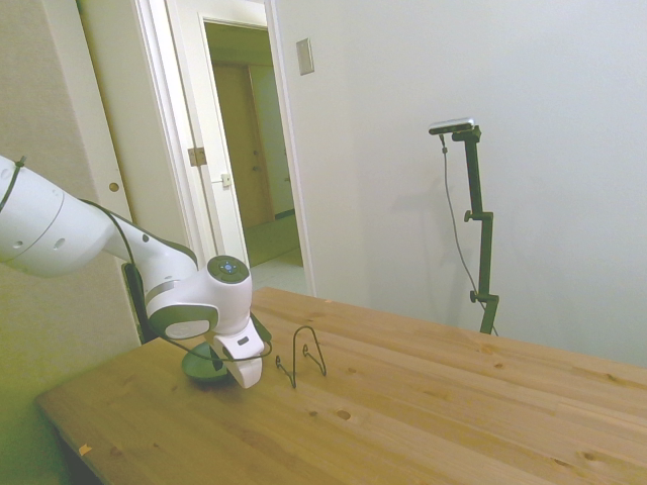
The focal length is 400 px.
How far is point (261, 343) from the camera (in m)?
0.743
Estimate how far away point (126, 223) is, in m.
0.634
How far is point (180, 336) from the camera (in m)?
0.655
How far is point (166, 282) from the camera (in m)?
0.655
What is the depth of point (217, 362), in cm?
87.7
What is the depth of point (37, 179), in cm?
45.9
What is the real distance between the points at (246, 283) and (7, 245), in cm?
32.5
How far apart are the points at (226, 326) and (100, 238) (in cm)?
27.1
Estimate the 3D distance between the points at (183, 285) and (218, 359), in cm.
29.4
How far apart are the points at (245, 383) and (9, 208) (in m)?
0.480
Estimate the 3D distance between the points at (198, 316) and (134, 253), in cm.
15.4
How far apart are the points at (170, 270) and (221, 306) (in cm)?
11.0
